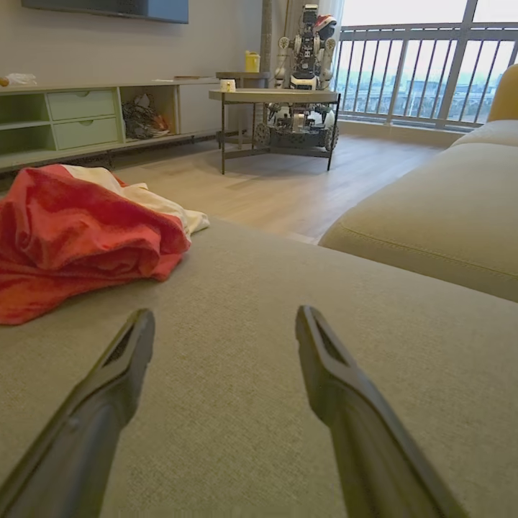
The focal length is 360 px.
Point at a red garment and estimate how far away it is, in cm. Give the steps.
Location: (63, 242)
Endpoints: (25, 168), (64, 298)
Size in pixels = √((64 − 25)² + (298 − 168)²) = 136 px
True size ≈ 11.9 cm
Depth = focal length × true size ÷ size in pixels = 360 × 11.9 ÷ 136 = 31.5 cm
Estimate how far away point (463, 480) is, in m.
0.18
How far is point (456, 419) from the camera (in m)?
0.21
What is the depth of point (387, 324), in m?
0.29
